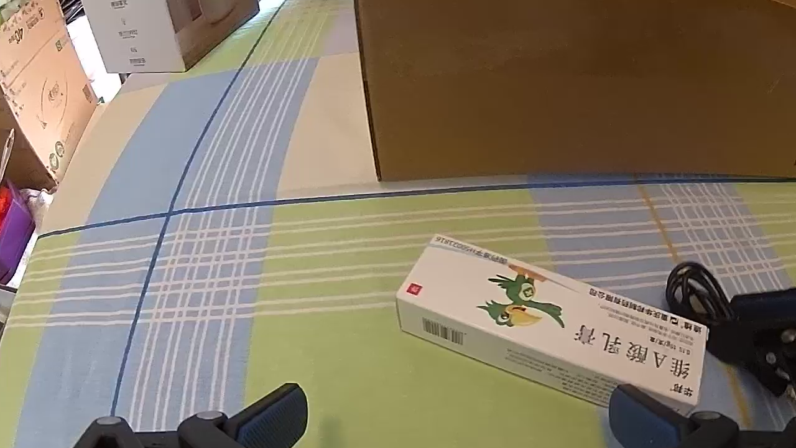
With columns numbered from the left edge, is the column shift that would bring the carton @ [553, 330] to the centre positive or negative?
negative
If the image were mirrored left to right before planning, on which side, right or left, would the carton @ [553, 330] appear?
left
